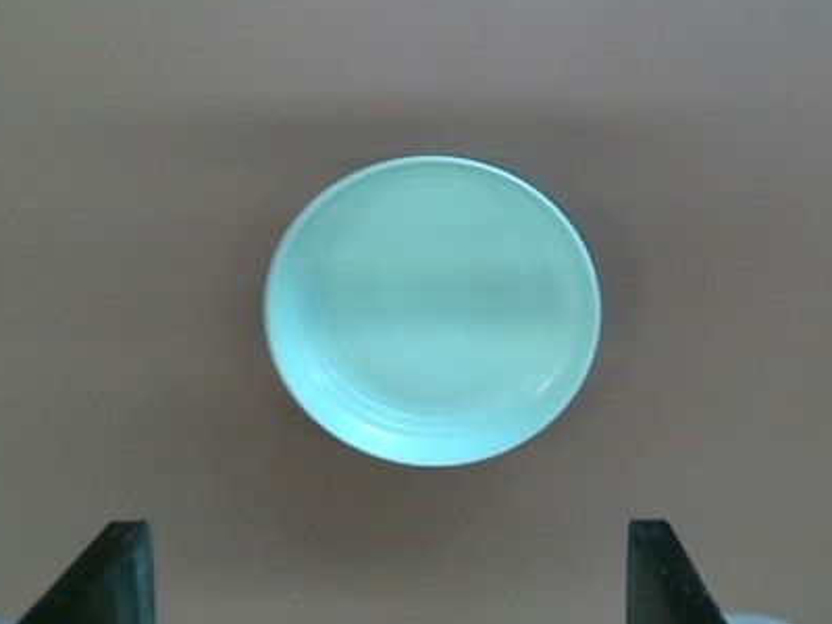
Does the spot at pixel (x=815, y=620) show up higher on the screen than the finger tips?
nope

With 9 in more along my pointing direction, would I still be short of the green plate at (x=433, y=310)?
yep

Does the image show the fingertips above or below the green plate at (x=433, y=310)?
below

